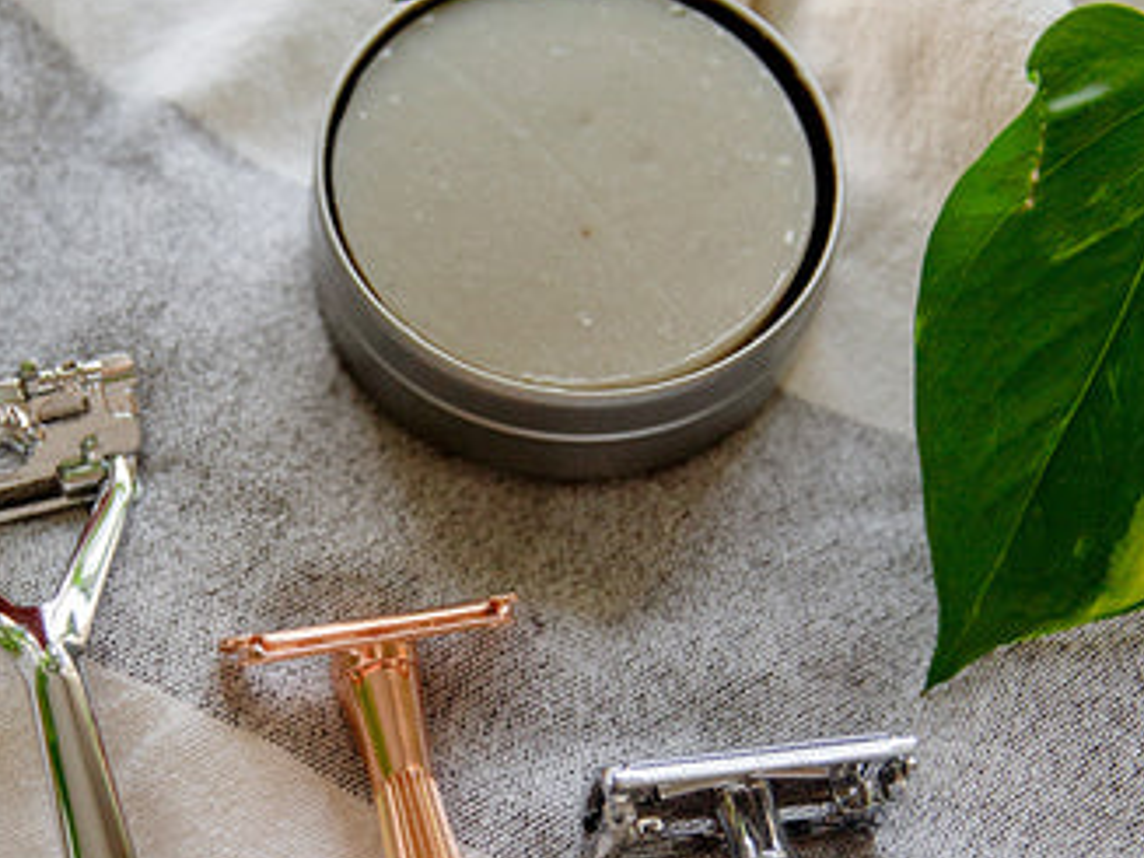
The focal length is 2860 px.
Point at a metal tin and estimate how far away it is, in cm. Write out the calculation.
Location: (572, 404)
Opposite edges: (362, 383), (837, 222)
Size in pixels = √((837 − 362)² + (383 − 222)²) = 502 px
Real size ≈ 7.2 cm
Distance from the camera = focal length × real size ÷ size in pixels = 2860 × 7.2 ÷ 502 = 41.0 cm
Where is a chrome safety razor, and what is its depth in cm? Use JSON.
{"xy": [47, 646], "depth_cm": 40.1}
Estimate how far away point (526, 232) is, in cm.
40.9
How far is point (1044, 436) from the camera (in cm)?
35.0
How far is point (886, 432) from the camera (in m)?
0.427
